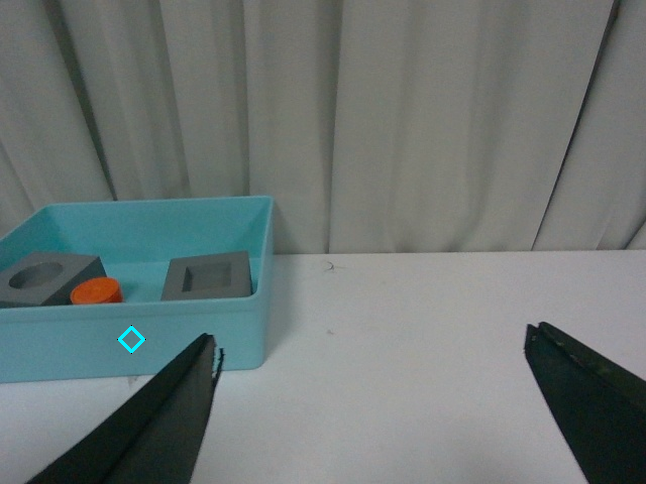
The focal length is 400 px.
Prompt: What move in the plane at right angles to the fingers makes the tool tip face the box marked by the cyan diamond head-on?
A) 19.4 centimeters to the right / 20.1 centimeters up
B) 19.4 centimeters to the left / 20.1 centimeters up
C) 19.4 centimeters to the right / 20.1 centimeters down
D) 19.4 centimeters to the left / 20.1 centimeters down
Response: D) 19.4 centimeters to the left / 20.1 centimeters down

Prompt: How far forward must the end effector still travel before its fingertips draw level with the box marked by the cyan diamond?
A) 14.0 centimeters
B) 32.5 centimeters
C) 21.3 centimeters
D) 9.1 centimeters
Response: C) 21.3 centimeters

